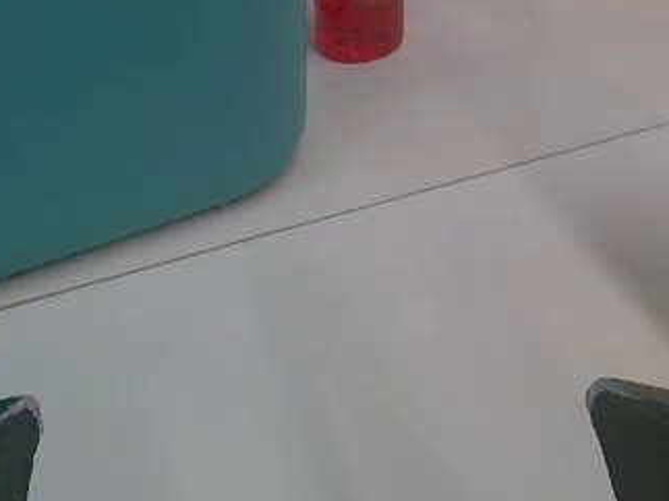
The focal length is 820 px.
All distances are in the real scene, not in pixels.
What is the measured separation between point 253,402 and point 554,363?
3.38 inches

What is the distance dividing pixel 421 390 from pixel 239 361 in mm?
55

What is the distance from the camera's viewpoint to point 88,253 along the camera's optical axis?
28.4 centimetres

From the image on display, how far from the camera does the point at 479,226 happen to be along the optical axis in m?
0.288

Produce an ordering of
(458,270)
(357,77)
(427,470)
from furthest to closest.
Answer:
(357,77), (458,270), (427,470)

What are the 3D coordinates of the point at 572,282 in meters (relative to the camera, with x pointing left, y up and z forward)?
(-0.073, -0.010, 0.263)

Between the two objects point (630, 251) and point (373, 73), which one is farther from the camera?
point (373, 73)

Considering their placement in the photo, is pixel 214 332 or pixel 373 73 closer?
pixel 214 332

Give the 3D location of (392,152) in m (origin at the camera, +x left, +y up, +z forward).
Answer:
(-0.022, 0.038, 0.327)

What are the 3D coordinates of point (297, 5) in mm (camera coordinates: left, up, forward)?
(13, 78, 269)

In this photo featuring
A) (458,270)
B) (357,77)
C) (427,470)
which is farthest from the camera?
(357,77)

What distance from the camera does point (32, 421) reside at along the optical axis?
92 millimetres

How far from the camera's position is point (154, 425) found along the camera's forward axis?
0.745ft

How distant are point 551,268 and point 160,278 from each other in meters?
0.129

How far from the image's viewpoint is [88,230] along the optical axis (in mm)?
263

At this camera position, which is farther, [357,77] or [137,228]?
[357,77]

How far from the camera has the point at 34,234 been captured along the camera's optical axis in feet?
0.837

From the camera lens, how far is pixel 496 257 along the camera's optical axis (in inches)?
10.84

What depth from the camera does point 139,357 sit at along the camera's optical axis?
249 millimetres

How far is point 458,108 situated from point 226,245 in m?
0.121

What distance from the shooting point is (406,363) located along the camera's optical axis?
0.789ft

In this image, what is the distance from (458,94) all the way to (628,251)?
0.116 metres

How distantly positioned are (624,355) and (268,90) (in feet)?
0.449
